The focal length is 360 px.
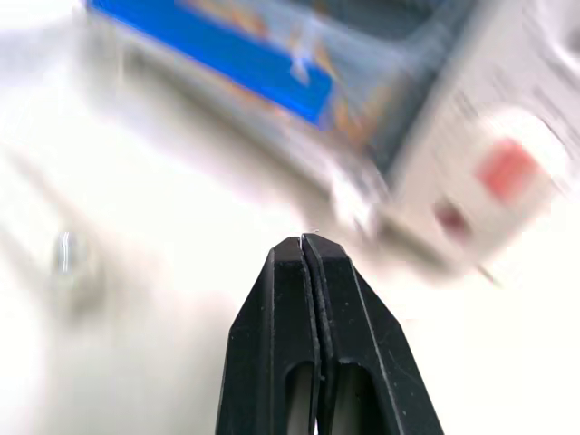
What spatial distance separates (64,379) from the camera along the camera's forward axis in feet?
0.47

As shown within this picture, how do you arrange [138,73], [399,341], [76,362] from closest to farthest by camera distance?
[399,341]
[76,362]
[138,73]

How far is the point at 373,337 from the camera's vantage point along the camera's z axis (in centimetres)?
6.1

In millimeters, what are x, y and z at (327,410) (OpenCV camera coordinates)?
(7, 34, 62)

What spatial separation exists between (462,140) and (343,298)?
11.0 cm

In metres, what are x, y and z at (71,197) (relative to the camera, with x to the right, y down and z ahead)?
(-0.120, -0.010, 0.199)

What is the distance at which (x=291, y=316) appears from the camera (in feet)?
0.21

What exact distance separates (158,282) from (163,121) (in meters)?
0.13

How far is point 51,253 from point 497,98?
207 millimetres

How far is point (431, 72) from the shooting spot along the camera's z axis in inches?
5.82

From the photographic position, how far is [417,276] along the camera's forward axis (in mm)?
195

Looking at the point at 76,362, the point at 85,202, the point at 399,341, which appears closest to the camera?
the point at 399,341

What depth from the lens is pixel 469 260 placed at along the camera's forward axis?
0.554 feet

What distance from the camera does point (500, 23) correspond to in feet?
0.39

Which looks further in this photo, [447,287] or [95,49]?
[95,49]

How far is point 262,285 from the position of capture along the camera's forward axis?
72mm

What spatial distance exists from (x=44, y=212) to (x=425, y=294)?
206mm

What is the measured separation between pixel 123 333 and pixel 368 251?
0.13 metres

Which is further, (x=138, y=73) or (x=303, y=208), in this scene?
(x=138, y=73)

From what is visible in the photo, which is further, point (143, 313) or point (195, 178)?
point (195, 178)

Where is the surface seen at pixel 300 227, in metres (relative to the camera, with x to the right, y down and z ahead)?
(0.009, 0.007, 0.206)

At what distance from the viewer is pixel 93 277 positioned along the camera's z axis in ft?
0.56

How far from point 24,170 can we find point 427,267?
9.36 inches
